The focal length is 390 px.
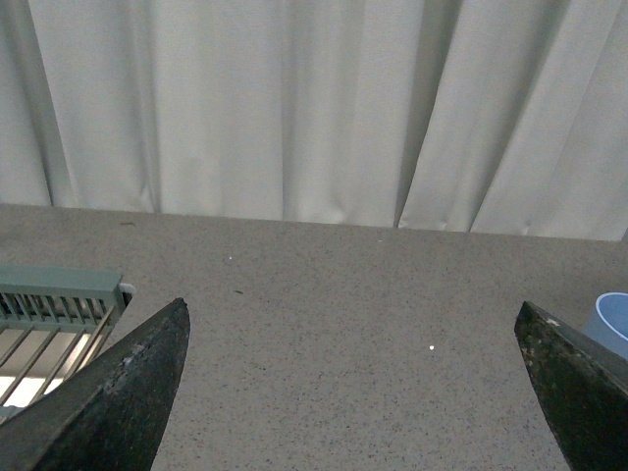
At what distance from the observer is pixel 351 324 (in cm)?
47.7

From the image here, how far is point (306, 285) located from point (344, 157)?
212 mm

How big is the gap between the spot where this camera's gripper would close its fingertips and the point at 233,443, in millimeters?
301

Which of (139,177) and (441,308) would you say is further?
(139,177)

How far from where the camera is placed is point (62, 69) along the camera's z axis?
53.8 cm

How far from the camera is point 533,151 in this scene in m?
0.578

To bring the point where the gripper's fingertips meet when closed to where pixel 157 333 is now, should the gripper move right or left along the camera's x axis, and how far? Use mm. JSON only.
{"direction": "left", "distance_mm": 42}

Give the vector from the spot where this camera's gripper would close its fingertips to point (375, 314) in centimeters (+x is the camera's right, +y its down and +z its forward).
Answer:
(6.9, 7.0, 39.1)

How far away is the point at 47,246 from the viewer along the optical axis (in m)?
0.573

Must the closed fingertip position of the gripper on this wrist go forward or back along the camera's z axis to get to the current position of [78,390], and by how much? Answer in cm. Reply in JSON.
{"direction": "back", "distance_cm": 3.5}

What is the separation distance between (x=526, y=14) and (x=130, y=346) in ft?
2.008

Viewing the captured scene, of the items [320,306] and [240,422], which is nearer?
[240,422]

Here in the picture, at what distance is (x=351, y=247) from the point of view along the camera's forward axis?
0.612 metres

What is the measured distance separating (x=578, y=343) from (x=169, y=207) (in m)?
0.662

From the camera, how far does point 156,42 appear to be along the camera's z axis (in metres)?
0.521

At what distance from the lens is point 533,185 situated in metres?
0.611

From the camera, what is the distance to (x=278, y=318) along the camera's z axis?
0.477 meters

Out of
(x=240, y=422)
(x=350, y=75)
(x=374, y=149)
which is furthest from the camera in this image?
(x=374, y=149)

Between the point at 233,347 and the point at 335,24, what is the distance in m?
0.426

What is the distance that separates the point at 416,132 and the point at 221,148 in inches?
11.74

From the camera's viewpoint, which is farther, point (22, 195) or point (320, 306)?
point (22, 195)

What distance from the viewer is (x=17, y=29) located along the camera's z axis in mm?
533

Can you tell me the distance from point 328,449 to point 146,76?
0.531 meters

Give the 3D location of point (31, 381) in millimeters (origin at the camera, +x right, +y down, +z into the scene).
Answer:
(-319, 158, 439)

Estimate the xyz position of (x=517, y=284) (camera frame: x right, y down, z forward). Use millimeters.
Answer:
(297, 62, 567)

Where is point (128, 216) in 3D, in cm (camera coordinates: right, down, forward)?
(-30.9, -4.2, 64.9)

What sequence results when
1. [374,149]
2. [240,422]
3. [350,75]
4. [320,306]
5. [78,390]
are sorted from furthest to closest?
[374,149]
[350,75]
[320,306]
[240,422]
[78,390]
